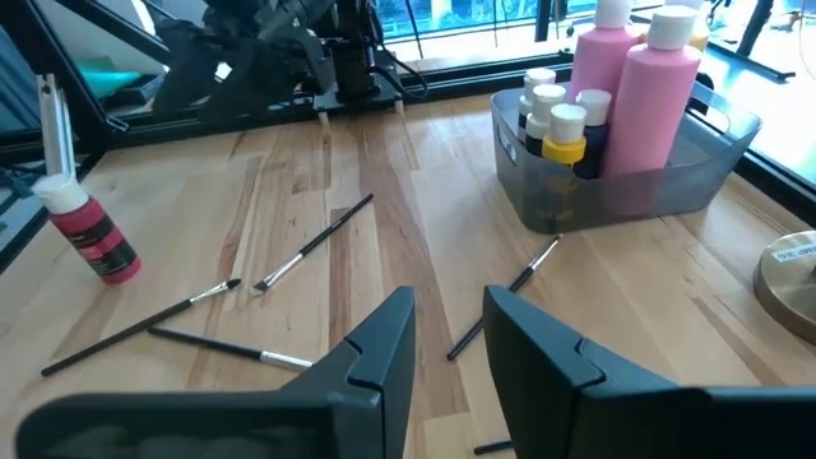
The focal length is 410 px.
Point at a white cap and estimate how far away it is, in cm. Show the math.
Position in the image: (64, 196)
Edges: (46, 176), (73, 209)
Apparent span = √((73 - 46)² + (209 - 176)²) = 43 px
Physical span ≈ 3.1 cm
Depth = focal length × physical span / apparent span = 410 × 3.1 / 43 = 29.6 cm
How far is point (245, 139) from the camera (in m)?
0.556
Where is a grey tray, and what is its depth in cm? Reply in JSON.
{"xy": [562, 203], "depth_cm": 34.2}
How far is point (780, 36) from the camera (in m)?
2.792
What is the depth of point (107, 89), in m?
2.758
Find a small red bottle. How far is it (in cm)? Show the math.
Position in the image: (80, 218)
Edges: (44, 177), (130, 276)
Apparent span = √((130 - 44)² + (276 - 177)²) = 131 px
Physical span ≈ 10.1 cm
Depth = focal length × physical span / apparent span = 410 × 10.1 / 131 = 31.6 cm
